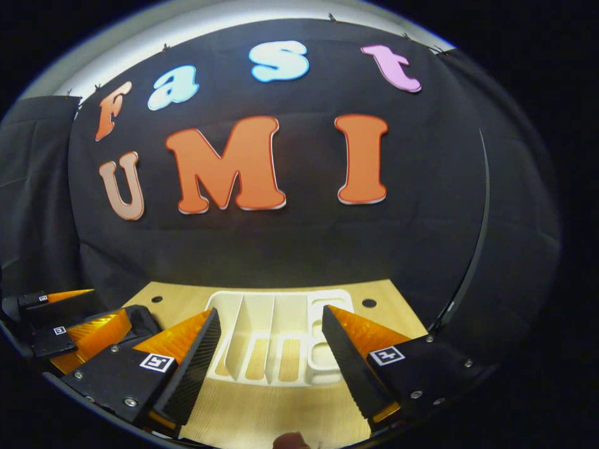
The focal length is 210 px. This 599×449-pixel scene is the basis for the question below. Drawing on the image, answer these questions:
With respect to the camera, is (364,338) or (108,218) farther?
(108,218)

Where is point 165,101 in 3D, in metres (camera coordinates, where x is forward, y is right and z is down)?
(0.442, -0.420, -0.486)

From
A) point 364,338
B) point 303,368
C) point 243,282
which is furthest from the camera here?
point 243,282

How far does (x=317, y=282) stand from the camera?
667mm

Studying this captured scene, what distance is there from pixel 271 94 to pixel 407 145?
0.433m

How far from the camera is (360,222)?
0.587m

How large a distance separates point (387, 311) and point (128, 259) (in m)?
1.030

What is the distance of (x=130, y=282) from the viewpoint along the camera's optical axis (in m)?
0.651

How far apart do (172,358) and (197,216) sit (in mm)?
579

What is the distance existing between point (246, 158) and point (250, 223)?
0.704 feet

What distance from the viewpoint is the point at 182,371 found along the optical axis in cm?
5.4

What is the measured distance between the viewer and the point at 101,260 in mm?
603

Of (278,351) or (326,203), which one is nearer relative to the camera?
(278,351)

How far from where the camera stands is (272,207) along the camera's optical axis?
1.844 feet

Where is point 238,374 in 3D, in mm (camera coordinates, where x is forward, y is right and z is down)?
(327, -119, 398)

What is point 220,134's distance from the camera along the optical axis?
1.597 ft

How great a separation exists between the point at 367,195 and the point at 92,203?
1077 mm

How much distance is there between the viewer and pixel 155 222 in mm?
569

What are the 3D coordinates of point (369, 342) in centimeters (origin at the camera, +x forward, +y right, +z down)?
(9.0, 4.3, 7.3)

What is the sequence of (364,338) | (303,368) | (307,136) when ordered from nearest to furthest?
1. (364,338)
2. (303,368)
3. (307,136)

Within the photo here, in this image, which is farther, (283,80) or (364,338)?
(283,80)

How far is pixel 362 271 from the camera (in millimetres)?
655

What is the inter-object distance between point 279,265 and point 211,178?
0.375 metres
